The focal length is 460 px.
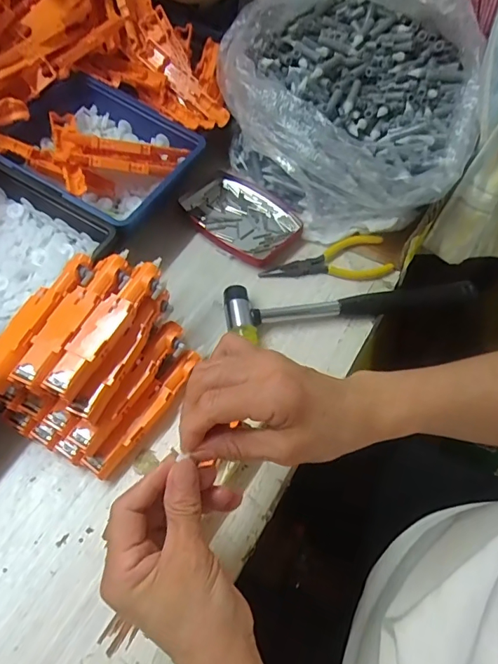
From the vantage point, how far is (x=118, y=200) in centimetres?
47.6

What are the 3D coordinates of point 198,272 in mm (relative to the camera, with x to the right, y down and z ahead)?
(-49, -58, 455)

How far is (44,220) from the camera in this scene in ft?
1.380

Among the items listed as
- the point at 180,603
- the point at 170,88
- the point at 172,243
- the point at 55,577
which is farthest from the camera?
the point at 170,88

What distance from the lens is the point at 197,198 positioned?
0.503 metres

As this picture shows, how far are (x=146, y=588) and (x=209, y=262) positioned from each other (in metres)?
0.305

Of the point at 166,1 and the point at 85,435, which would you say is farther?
the point at 166,1

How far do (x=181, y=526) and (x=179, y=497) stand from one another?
1.5cm

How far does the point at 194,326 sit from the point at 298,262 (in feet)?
0.399

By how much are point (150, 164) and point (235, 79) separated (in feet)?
0.403

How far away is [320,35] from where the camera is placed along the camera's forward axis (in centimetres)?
53.0

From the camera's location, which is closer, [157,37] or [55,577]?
[55,577]

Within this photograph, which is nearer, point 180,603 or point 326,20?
point 180,603

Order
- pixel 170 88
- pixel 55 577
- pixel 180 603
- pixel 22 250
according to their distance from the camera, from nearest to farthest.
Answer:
pixel 180 603
pixel 55 577
pixel 22 250
pixel 170 88

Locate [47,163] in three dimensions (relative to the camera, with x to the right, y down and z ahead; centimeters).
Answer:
(-18.9, -15.8, 43.4)

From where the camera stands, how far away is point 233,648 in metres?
0.223

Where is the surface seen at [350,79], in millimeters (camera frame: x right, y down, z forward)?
(111, -277, 507)

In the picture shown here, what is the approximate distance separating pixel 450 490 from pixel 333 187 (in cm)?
34.9

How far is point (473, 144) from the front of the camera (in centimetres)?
42.5

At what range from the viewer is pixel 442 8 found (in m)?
0.457

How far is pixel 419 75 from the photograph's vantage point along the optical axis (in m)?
0.500

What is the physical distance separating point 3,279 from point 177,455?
23.9 centimetres

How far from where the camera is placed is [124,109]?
0.488 metres
